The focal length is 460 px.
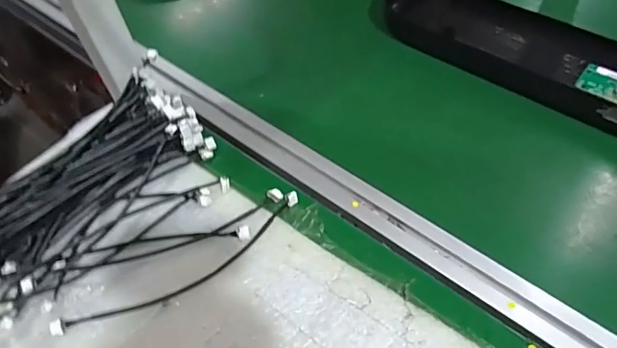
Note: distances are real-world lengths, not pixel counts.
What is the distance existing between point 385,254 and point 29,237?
0.339 meters

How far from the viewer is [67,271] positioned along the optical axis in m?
0.436

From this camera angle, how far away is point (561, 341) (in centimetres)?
37.6

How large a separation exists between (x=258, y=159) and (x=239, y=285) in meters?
0.148

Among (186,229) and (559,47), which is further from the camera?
(559,47)

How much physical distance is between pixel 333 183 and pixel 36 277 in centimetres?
29.0

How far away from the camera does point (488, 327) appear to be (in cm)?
38.6

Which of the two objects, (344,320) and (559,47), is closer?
(344,320)

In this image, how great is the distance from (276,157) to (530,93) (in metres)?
0.303

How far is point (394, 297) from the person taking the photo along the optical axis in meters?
0.399

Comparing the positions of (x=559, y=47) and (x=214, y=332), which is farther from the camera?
(x=559, y=47)

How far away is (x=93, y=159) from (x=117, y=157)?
0.023 meters

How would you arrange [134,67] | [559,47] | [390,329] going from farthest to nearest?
[559,47]
[134,67]
[390,329]

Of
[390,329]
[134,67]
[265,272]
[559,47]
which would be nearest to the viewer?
[390,329]

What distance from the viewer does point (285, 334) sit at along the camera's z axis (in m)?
0.389

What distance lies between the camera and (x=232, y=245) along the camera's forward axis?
441 millimetres

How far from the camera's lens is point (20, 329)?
0.404 m

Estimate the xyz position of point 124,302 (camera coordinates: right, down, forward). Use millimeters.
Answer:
(-164, 114, 419)

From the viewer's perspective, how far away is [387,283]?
0.408m

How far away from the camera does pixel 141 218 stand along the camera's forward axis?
18.31 inches

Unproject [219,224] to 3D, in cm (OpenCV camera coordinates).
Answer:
(-8.7, 4.9, 45.8)

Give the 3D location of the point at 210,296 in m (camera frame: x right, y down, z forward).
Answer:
(-0.087, 0.109, 0.418)

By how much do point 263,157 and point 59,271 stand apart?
0.225 meters
